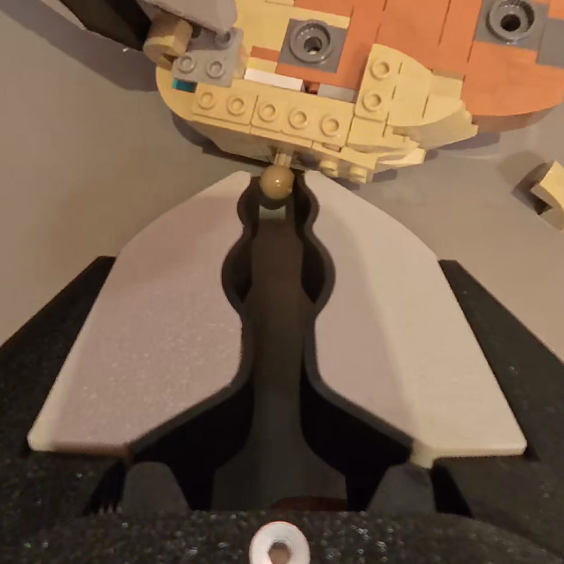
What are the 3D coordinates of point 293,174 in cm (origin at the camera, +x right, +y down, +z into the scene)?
(0.3, -3.0, 13.4)

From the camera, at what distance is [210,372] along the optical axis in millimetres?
75

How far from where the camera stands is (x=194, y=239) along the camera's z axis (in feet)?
0.325

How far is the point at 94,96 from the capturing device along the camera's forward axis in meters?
0.166

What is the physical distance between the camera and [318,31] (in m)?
0.125

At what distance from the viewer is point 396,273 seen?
9.3 cm

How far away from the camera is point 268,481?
149mm

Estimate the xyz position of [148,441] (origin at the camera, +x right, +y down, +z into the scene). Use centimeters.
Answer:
(-1.7, 2.0, 6.7)

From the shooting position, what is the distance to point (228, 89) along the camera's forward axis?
121mm

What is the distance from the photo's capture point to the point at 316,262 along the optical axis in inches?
3.95

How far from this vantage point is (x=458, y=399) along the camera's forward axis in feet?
0.239
